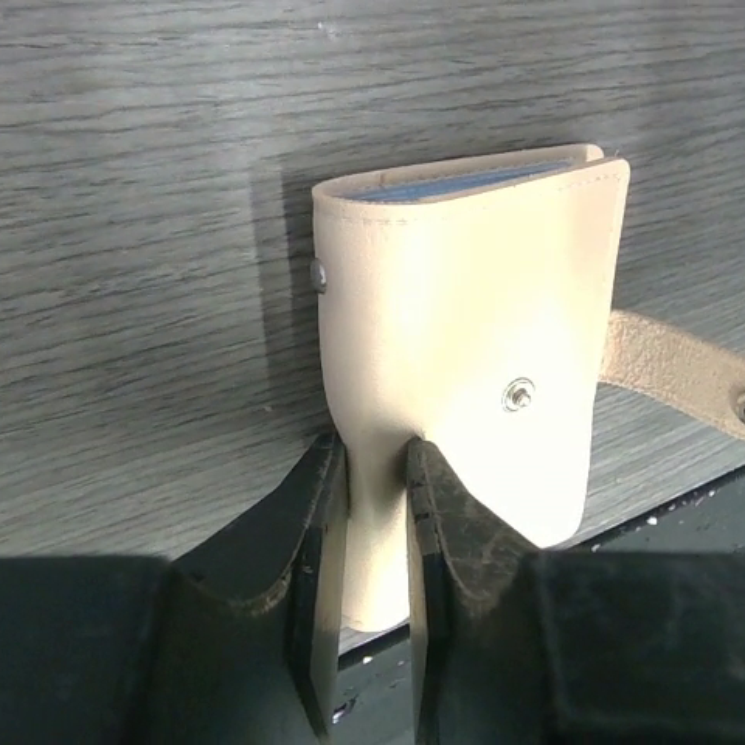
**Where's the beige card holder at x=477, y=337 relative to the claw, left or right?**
right

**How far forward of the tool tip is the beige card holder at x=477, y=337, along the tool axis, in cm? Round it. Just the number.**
1

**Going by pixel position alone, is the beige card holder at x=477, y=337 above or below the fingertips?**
above

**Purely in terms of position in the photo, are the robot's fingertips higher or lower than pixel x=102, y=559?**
higher

